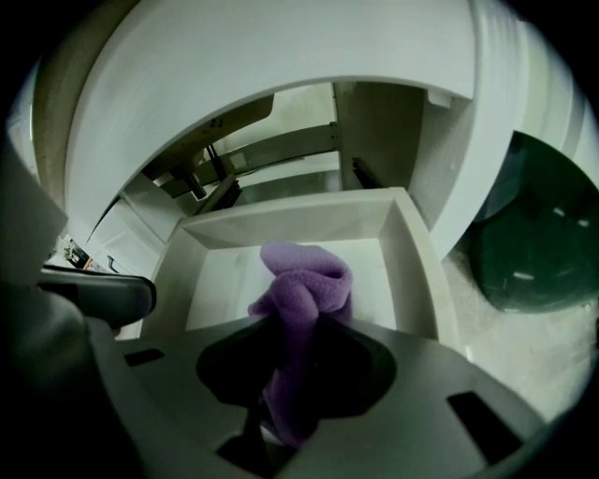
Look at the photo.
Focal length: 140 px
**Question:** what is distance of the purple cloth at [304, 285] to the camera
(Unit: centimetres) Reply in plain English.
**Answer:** In camera coordinates, the purple cloth at [304, 285] has a depth of 9 cm.

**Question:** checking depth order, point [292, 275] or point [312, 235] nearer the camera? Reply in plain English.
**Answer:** When point [292, 275] and point [312, 235] are compared by distance to the camera, the closer is point [292, 275].

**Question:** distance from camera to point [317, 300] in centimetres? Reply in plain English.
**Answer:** In this image, the depth of point [317, 300] is roughly 9 cm.

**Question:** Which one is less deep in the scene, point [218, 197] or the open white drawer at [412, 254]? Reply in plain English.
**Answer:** Looking at point [218, 197] and the open white drawer at [412, 254], what sits nearer the lens is the open white drawer at [412, 254].

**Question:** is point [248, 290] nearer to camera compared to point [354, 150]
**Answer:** Yep.

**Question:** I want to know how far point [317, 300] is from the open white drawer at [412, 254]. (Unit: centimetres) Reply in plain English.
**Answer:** Measured in 3D, the distance from point [317, 300] to the open white drawer at [412, 254] is 7 cm.

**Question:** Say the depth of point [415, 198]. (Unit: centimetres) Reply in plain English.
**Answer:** Relative to the camera, point [415, 198] sits at a depth of 11 cm.

